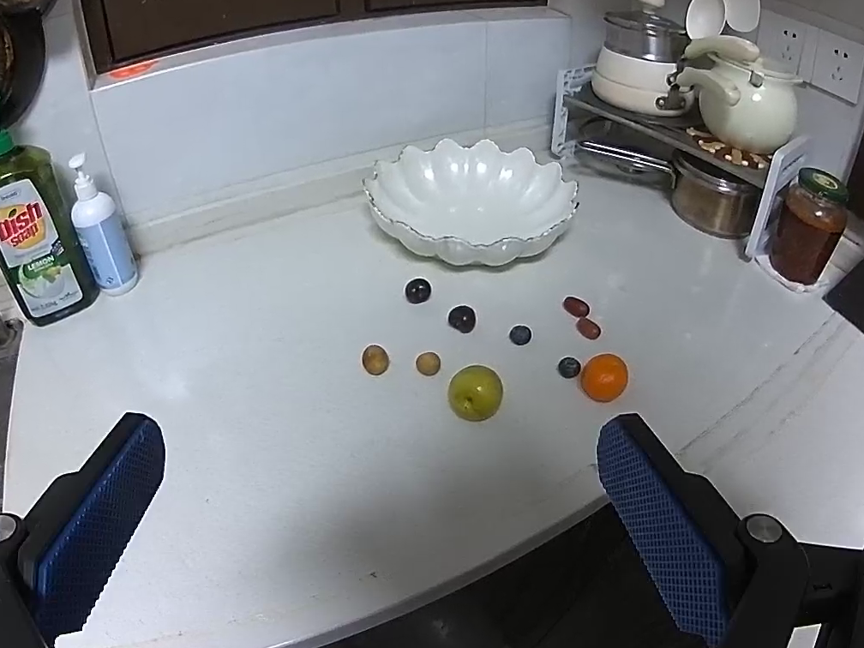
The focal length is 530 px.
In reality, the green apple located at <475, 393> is 4.9 cm wide.
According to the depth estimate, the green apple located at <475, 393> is 43.6 cm from the camera.
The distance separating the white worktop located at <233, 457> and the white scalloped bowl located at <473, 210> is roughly 47.6 cm.
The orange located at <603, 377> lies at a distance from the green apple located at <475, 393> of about 12.5 cm.
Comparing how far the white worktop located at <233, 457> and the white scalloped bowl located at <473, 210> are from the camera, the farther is the white scalloped bowl.
